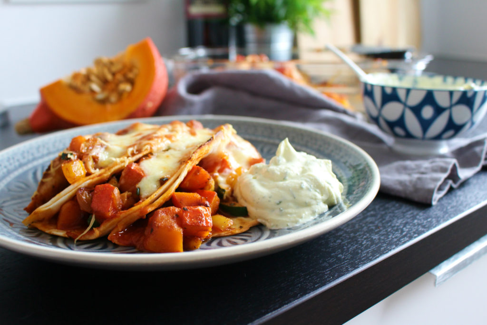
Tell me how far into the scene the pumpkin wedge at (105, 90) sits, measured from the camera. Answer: It's 712 millimetres away.
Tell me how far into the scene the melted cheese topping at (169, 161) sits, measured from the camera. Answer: It's 439 millimetres away.
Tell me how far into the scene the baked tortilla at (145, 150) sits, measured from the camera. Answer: It's 442 millimetres away.
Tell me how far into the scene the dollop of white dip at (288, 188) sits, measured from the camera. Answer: It's 421 millimetres away.
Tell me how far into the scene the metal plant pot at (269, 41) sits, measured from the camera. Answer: It's 1181 millimetres away.
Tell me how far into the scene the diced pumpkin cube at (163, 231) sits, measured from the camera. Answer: It's 384 millimetres away.
